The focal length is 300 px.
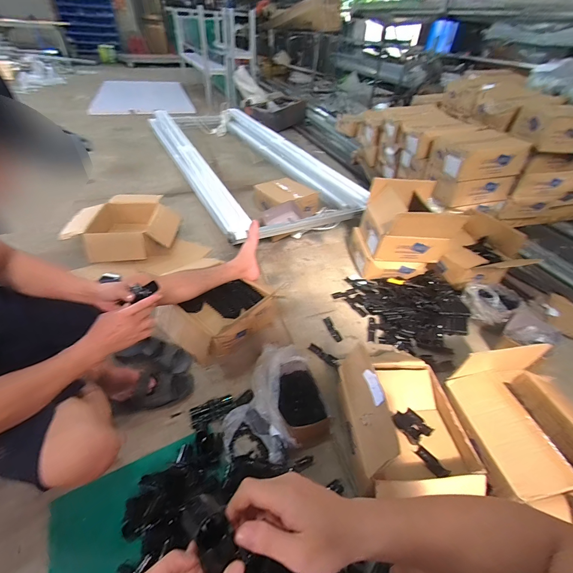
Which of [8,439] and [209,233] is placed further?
[209,233]

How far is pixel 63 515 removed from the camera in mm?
709

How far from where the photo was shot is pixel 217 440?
0.85 m

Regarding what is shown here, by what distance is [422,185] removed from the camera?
1.30 metres

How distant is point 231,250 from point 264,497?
4.459 feet

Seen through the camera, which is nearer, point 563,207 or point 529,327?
point 529,327

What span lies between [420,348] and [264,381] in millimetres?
625

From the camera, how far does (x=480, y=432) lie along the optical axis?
767mm

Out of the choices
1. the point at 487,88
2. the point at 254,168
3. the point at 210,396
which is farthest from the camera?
the point at 254,168

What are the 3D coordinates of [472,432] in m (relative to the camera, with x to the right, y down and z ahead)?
(0.480, 0.377, 0.777)

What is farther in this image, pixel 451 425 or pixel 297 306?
pixel 297 306

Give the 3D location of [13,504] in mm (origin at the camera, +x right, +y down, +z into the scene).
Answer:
(-649, 519, 716)

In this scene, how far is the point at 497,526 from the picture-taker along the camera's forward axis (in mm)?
315

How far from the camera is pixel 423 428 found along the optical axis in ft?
2.71

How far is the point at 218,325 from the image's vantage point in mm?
1070

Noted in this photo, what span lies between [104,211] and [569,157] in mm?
2234

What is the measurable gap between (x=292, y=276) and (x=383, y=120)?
122.8 centimetres

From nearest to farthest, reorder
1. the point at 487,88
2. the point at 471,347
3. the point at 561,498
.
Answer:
the point at 561,498 → the point at 471,347 → the point at 487,88

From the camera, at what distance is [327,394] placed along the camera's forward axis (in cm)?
100.7

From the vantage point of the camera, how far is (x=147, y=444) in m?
0.84

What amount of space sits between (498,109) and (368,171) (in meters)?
0.82

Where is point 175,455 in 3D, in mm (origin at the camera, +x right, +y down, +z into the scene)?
(-302, 458, 816)

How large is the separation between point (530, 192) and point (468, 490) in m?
1.58
